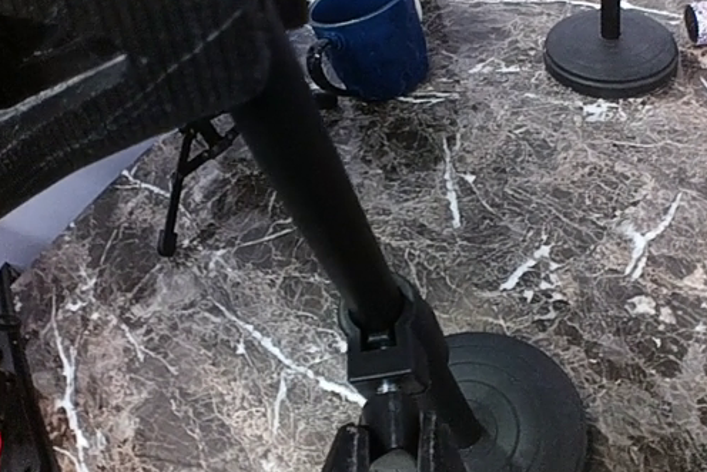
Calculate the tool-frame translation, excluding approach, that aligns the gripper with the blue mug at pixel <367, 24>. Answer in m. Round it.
Left by 0.02 m, then up by 0.05 m.
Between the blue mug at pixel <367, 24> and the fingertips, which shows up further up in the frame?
The blue mug at pixel <367, 24>.
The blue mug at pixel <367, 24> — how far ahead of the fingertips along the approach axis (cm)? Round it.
31 cm.
